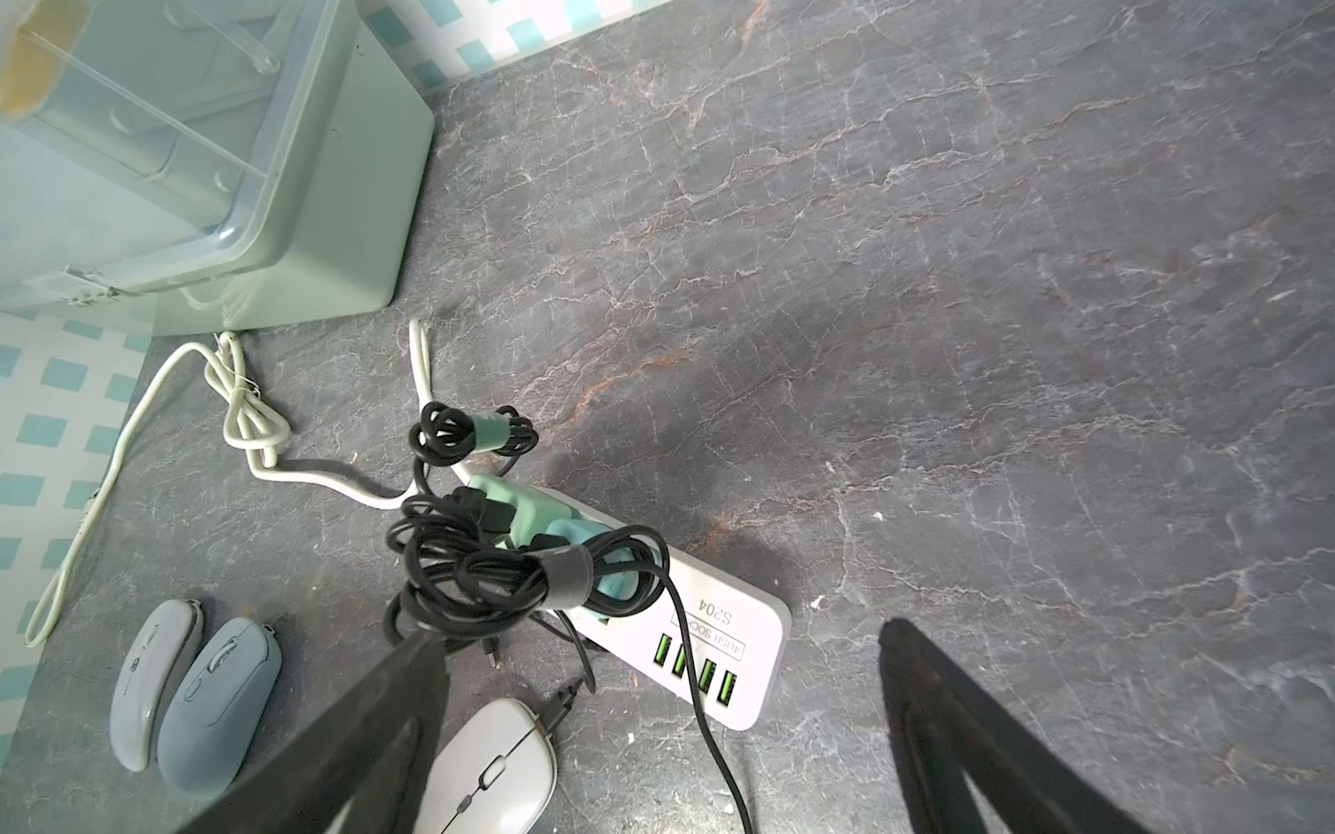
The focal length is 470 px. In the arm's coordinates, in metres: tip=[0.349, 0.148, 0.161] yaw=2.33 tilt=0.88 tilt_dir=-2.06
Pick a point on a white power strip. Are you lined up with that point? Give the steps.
White power strip: pixel (739, 618)
Spot straight below the gripper: (761, 628)
Offset right in the image ≈ -0.009 m
Offset up in the image ≈ 0.003 m
Image right, in the arm's axes = (cos(yaw), sin(yaw)) = (cos(2.33), sin(2.33)) = (-0.688, 0.725)
Image up, in the arm's axes = (-sin(yaw), cos(yaw)) = (-0.725, -0.688)
Move = offset right × image right + offset up × image up = -0.009 × (-0.688, 0.725) + 0.003 × (-0.725, -0.688) = (0.004, -0.009) m
Target = tip + move = (0.349, 0.148) + (0.004, -0.009) = (0.353, 0.139) m
Distance to move = √(0.004² + (-0.009)²) = 0.010 m
Lined up (within 0.02 m)? 0.010 < 0.02, so yes
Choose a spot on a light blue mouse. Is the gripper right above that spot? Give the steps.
Light blue mouse: pixel (211, 719)
Spot straight below the gripper: (761, 628)
Offset right in the image ≈ -0.364 m
Offset up in the image ≈ -0.063 m
Image right, in the arm's axes = (cos(yaw), sin(yaw)) = (cos(2.33), sin(2.33)) = (-0.688, 0.725)
Image up, in the arm's axes = (-sin(yaw), cos(yaw)) = (-0.725, -0.688)
Move = offset right × image right + offset up × image up = -0.364 × (-0.688, 0.725) + (-0.063) × (-0.725, -0.688) = (0.296, -0.221) m
Target = tip + move = (0.349, 0.148) + (0.296, -0.221) = (0.645, -0.073) m
Distance to move = √(0.296² + (-0.221)²) = 0.369 m
Lined up (within 0.02 m)? 0.369 ≥ 0.02, so no
